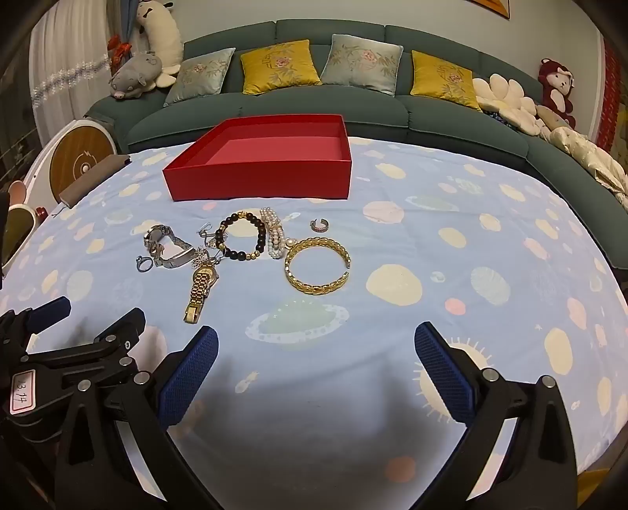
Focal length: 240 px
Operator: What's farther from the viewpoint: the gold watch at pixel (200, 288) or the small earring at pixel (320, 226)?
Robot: small earring
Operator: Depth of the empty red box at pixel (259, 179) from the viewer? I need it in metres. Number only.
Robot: 0.266
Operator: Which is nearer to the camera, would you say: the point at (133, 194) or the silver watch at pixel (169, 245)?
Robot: silver watch at pixel (169, 245)
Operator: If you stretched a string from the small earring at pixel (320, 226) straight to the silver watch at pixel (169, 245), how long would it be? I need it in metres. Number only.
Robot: 0.167
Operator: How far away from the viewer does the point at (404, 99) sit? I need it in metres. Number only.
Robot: 0.934
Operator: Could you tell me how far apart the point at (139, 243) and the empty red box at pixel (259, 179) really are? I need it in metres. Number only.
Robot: 0.165
